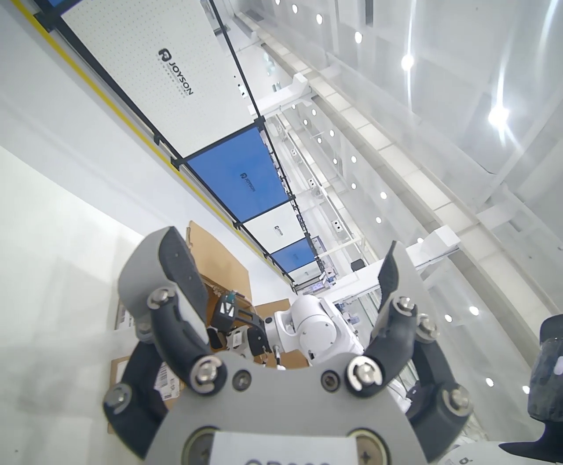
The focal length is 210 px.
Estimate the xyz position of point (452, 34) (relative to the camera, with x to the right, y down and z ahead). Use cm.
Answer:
(293.3, -351.5, 329.7)

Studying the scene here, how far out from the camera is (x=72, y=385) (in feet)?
0.911

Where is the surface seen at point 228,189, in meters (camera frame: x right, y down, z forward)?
(-0.823, -0.619, 2.977)

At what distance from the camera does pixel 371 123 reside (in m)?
6.054

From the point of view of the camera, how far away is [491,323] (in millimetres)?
4277

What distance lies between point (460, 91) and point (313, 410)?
558.2cm

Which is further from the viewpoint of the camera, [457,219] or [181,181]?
[457,219]

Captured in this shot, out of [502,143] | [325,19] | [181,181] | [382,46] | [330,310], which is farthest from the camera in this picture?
[325,19]

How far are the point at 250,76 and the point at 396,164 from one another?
590.3 centimetres

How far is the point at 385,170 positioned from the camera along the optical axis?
19.388ft

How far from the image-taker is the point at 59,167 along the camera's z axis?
3.504 ft

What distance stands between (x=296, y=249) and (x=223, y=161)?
9.006ft

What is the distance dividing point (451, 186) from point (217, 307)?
19.668 feet

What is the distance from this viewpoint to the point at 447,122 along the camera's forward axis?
13.818ft

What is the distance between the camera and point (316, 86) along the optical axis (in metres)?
6.771

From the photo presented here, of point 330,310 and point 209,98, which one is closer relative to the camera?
point 330,310

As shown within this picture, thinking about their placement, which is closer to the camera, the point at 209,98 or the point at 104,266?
the point at 104,266

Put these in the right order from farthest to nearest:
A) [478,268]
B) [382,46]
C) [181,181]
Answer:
[382,46] > [478,268] > [181,181]

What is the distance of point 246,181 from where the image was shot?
2.946 m

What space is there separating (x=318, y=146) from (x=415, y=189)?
13.673ft

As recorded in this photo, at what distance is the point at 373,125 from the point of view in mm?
6022

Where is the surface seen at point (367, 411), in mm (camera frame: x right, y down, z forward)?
(21, 47, 52)

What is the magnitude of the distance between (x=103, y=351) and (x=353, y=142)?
23.353 ft
